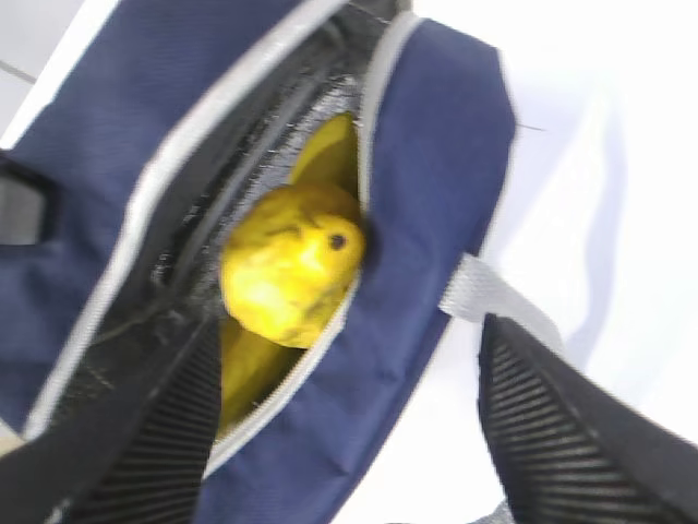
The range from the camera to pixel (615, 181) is 31.0 cm.
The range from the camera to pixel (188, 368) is 9.9 cm.
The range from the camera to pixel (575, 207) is 31.5 cm.
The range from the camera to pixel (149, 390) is 8.7 cm.
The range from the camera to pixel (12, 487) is 6.2 cm.
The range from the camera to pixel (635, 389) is 28.0 cm.
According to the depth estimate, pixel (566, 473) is 7.8 cm from the camera.
